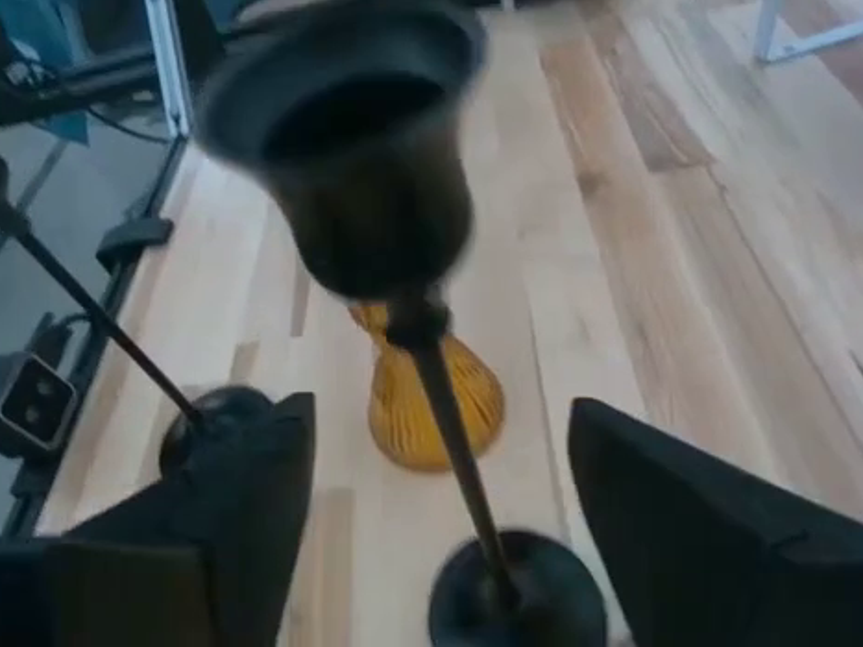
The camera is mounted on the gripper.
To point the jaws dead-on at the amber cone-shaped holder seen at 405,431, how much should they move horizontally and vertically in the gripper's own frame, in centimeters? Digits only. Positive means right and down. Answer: (-0.2, 9.2)
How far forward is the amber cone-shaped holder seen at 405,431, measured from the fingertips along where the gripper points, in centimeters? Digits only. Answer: 14.7
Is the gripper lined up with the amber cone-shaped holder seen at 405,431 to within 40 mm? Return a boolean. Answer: False
